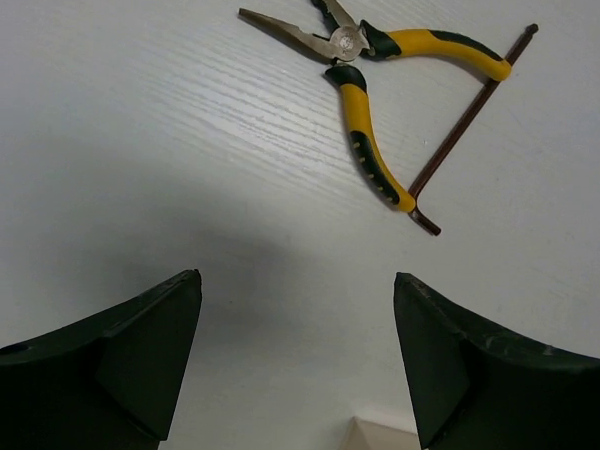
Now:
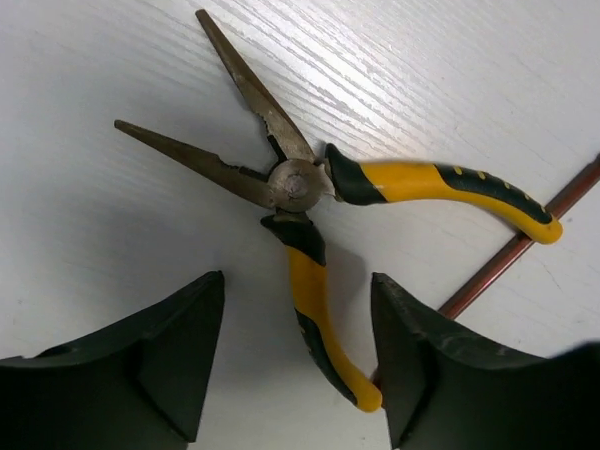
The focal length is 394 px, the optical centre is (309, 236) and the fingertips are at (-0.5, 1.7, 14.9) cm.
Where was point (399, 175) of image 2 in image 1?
[407, 34]
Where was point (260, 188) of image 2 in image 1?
[325, 45]
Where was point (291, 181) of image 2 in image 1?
[343, 40]
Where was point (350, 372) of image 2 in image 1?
[393, 180]
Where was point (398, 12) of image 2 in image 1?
out of view
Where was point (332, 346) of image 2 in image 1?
[379, 157]
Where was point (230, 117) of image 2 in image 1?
[301, 10]
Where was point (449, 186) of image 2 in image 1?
[438, 39]
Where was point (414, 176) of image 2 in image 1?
[416, 35]
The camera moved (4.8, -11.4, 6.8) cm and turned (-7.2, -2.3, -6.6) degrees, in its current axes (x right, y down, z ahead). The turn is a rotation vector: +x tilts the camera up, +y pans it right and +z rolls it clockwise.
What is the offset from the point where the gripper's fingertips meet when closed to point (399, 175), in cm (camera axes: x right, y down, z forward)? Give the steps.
Match in image 1: (407, 34)
Lens distortion: small
Corrected for the turn = (407, 34) rotated by (7.2, 2.3, 6.6) degrees = (460, -21)
Shift in y = -21 - 175 = -196 px
Pixels from centre = -21 - 236 = -257 px
Depth = (focal length * move down - pixels from centre * move ahead) / shift = (394 * (-11.4) - (-257) * 6.8) / (-196) = (-4491.6 - (-1747.6)) / (-196) = -2744 / (-196) = 14.0 cm
Right of the camera = (x - centre x) * depth / focal length = (399 - 309) * 14.0 / 394 = 3.2 cm
Down from the camera = (y - centre y) * depth / focal length = (175 - 236) * 14.0 / 394 = -2.2 cm
From the fingertips = (right, down, depth) - fingertips = (3.2, -2.2, 14.0) - (-0.5, 1.7, 14.9) = (3.7, -3.9, -0.9) cm
If I closed now, would that point be between the fingertips? no
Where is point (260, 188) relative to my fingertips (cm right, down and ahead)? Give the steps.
Match in image 1: (325, 45)
Lens distortion: small
Corrected for the turn = (325, 45) rotated by (7.2, 2.3, 6.6) degrees = (369, -17)
Shift in y = -17 - 188 = -205 px
Pixels from centre = -17 - 236 = -253 px
Depth = (focal length * move down - pixels from centre * move ahead) / shift = (394 * (-11.4) - (-253) * 6.8) / (-205) = (-4491.6 - (-1720.4)) / (-205) = -2771.2 / (-205) = 13.5 cm
Right of the camera = (x - centre x) * depth / focal length = (260 - 309) * 13.5 / 394 = -1.7 cm
Down from the camera = (y - centre y) * depth / focal length = (188 - 236) * 13.5 / 394 = -1.6 cm
From the fingertips = (right, down, depth) - fingertips = (-1.7, -1.6, 13.5) - (-0.5, 1.7, 14.9) = (-1.2, -3.3, -1.4) cm
If I closed now, would that point be between the fingertips? no
